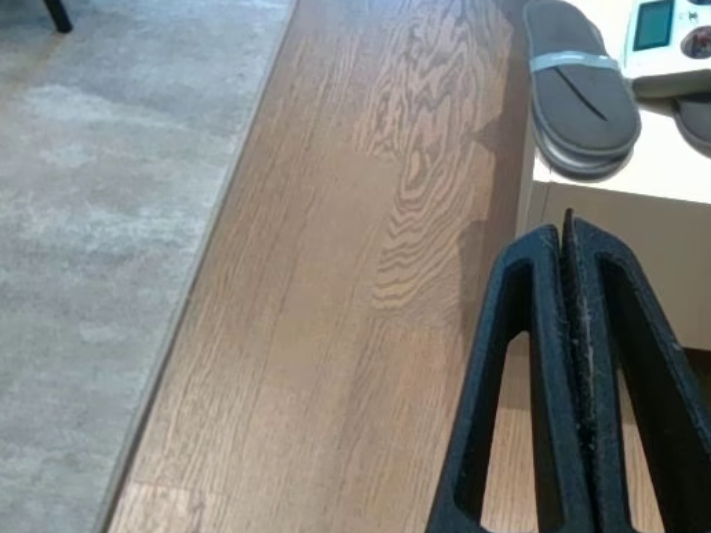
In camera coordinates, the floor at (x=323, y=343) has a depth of 1.32 m.
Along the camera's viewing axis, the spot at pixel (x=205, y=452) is 1.23 m out.
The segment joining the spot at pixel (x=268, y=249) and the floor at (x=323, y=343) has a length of 0.19 m.
